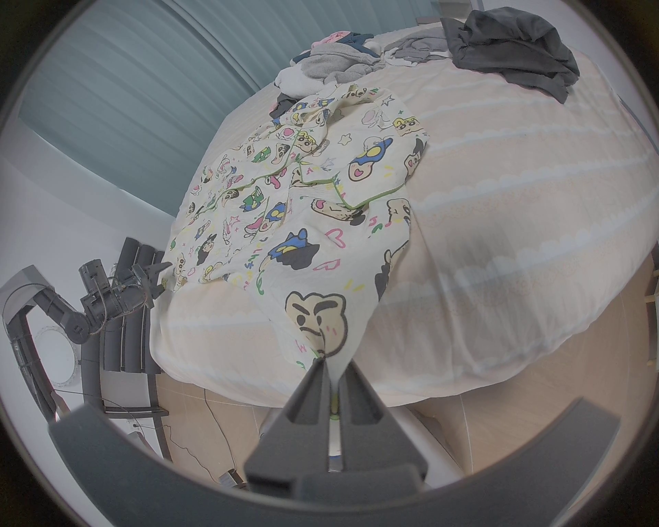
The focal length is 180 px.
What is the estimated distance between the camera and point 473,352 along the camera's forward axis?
4.17 inches

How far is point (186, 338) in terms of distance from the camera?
244mm

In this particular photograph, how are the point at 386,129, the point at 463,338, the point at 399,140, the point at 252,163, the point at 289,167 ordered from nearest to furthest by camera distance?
the point at 463,338 < the point at 399,140 < the point at 386,129 < the point at 289,167 < the point at 252,163

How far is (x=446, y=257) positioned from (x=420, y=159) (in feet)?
0.39

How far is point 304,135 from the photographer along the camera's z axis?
0.26m

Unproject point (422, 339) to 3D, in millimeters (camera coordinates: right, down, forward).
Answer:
(72, 58, 122)

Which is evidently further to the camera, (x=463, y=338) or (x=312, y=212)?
(x=312, y=212)

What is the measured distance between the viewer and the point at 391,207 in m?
0.15

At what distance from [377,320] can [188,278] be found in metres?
0.34

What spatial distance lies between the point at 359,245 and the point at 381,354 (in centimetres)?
9.0

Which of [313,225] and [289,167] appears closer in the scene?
[313,225]

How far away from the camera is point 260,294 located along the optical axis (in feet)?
0.47

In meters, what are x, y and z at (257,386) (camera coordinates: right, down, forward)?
(-0.085, 0.146, 0.179)

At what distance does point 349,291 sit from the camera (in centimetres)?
10.1

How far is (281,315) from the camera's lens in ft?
0.38

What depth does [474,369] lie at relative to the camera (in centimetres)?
10.7

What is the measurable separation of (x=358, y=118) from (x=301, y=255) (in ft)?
0.77

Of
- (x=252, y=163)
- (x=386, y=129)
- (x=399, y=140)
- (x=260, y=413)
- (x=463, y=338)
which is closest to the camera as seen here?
(x=463, y=338)

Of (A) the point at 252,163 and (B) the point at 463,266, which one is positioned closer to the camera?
(B) the point at 463,266

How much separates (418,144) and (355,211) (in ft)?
0.35

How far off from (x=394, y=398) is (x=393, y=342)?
65 mm

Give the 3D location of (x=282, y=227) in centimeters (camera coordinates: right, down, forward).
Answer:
(-4.9, -3.8, 18.3)

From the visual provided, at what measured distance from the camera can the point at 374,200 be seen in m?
0.16
